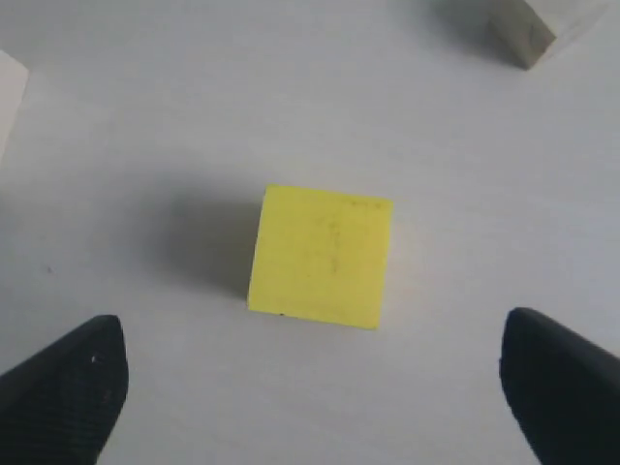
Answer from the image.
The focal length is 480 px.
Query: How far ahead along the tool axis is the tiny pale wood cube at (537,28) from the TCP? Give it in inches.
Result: About 7.0 in, forward only.
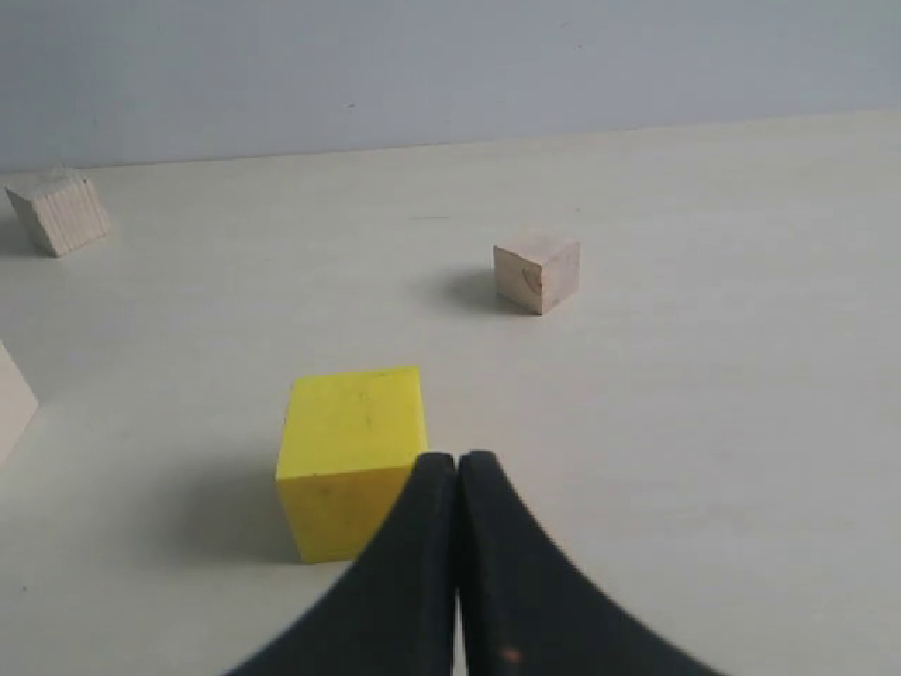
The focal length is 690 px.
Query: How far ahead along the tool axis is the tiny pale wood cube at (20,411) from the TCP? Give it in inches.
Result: About 10.3 in, forward only.
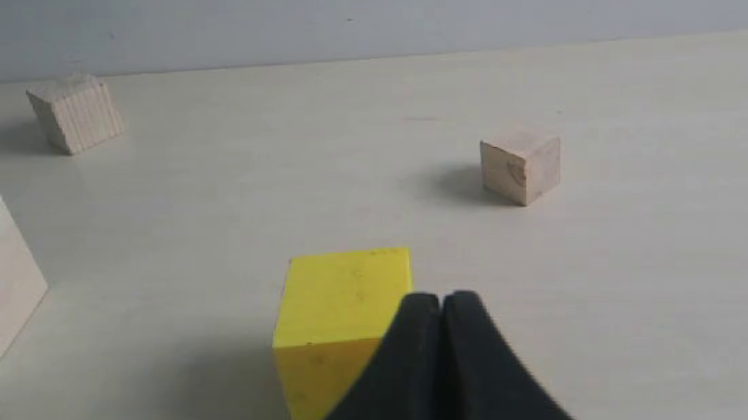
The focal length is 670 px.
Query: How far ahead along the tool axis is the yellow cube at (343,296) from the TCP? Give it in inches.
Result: About 6.6 in, forward only.
